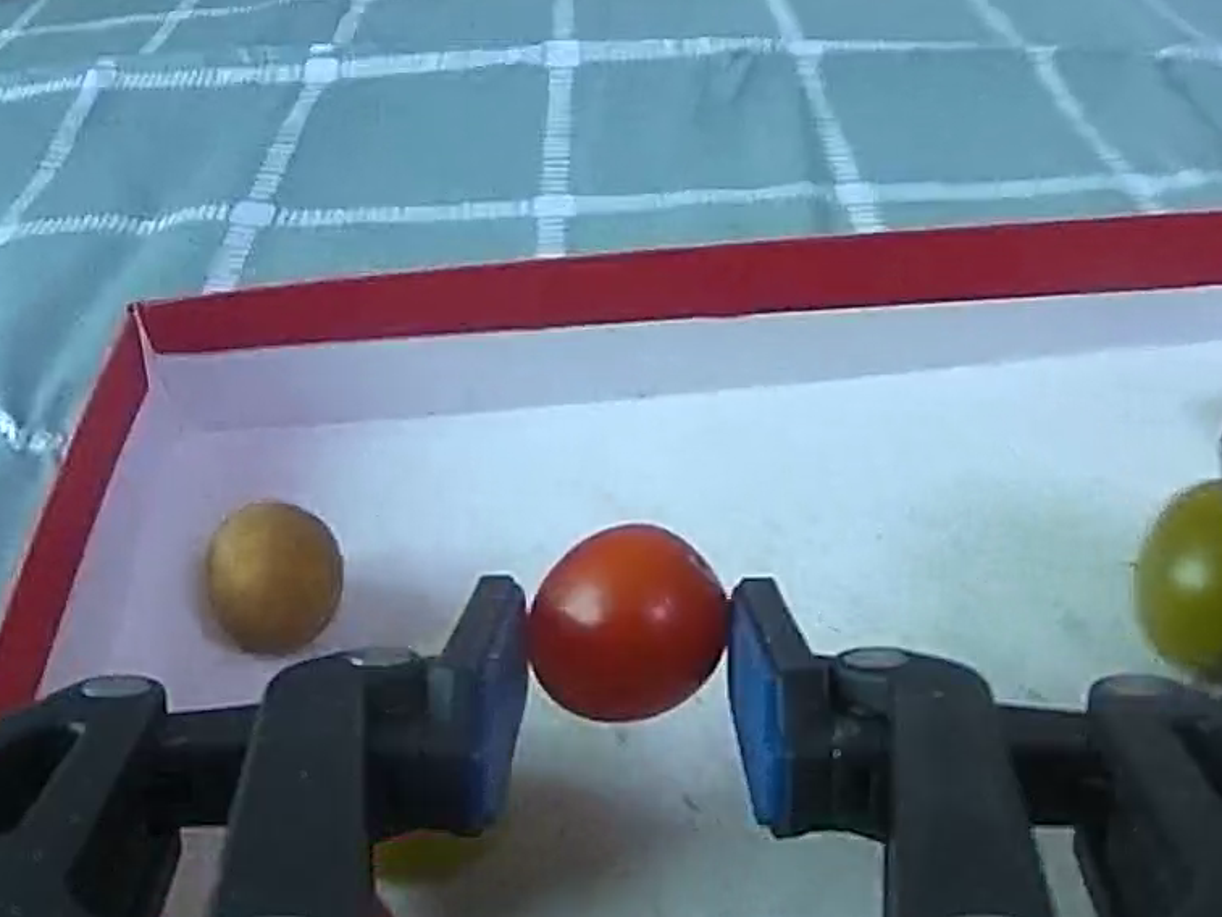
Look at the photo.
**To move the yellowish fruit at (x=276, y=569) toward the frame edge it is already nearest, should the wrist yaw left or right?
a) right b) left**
a

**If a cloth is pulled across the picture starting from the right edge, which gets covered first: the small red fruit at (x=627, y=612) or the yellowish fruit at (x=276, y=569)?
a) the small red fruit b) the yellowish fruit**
a

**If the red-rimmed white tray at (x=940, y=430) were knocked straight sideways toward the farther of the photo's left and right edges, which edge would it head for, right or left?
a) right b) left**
b

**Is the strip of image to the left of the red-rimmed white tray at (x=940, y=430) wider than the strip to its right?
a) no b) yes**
b

